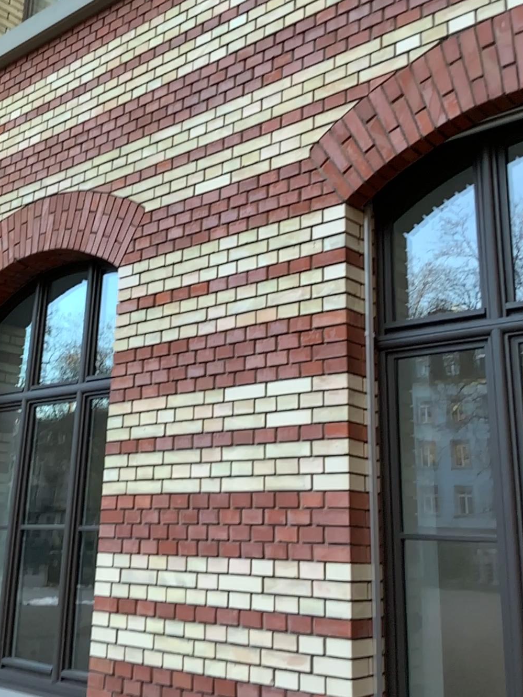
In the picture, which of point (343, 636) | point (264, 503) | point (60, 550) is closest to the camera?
point (343, 636)

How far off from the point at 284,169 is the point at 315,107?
1.10 ft

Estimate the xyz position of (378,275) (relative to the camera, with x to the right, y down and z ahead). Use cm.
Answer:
(58, -36, 412)

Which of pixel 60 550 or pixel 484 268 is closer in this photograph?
pixel 484 268

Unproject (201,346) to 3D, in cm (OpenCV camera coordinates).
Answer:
(-29, -1, 413)

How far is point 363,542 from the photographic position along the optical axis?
3.47 m

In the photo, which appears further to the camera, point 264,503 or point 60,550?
point 60,550

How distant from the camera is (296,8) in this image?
13.7ft

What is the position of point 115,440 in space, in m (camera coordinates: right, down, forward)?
(-0.77, 0.48, 4.41)

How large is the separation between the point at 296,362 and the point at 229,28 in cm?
199

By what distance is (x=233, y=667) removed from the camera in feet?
12.0

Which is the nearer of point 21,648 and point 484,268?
point 484,268

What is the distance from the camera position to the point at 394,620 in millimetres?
3807

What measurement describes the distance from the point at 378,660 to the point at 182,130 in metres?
2.84

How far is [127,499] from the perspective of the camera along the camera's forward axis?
14.1 ft

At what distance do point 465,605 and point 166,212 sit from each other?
2.45 m

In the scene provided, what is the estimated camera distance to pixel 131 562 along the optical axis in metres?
4.19

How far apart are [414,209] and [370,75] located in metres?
0.65

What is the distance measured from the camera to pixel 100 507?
4412mm

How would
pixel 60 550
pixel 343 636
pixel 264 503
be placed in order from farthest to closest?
pixel 60 550, pixel 264 503, pixel 343 636

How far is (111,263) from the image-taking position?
4.68 meters

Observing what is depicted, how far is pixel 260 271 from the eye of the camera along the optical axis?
3985 mm

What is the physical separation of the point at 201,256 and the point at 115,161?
1.03 metres
